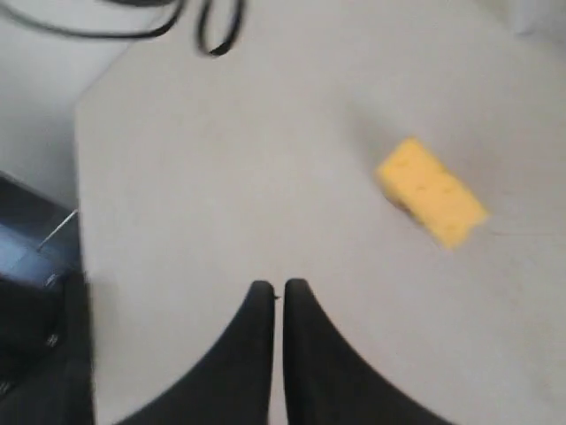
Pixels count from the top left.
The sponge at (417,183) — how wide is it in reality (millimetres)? 35 millimetres or so.
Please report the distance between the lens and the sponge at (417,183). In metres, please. 0.280 metres.
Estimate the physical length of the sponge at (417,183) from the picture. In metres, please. Looks like 0.070 metres.
